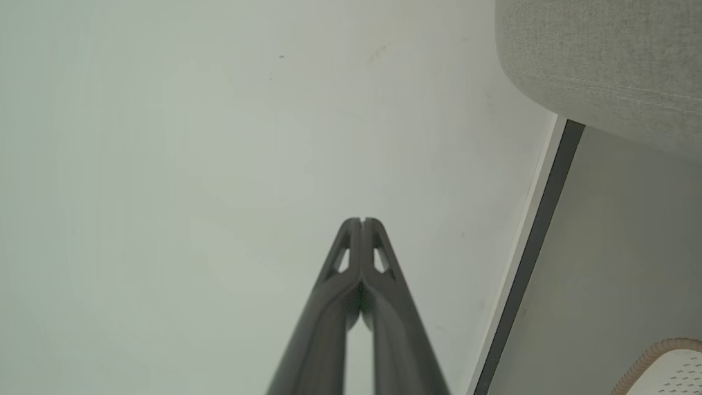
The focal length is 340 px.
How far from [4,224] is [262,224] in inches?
20.90

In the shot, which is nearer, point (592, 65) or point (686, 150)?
point (686, 150)

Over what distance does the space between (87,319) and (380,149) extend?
2.591 ft

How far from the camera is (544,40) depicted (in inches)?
10.31

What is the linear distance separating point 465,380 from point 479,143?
0.67 m

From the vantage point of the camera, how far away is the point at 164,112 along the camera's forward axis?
0.62 meters

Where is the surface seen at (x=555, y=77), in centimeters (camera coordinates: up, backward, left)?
(9.7, -26.4, -16.5)

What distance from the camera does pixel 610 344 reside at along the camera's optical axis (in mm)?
552

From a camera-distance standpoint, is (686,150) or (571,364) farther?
(571,364)

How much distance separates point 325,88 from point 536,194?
1.596 ft

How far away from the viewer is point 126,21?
1.843 feet

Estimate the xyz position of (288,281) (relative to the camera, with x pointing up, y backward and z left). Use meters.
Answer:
(-0.191, -0.768, 0.145)

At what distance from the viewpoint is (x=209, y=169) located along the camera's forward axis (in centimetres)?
66.5

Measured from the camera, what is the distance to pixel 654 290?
0.48 meters

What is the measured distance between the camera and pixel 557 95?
0.28 metres

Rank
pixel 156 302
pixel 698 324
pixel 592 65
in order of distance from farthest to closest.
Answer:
pixel 156 302
pixel 698 324
pixel 592 65

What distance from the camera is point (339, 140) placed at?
64.9cm

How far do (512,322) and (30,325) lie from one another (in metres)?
1.18

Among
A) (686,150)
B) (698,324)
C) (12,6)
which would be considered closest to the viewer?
(686,150)

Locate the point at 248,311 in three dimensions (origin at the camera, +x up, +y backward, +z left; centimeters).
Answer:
(-27.0, -79.6, 24.4)

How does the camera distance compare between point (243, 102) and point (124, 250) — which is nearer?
point (243, 102)

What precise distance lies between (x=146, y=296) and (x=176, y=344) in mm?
152

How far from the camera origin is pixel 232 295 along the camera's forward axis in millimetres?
776
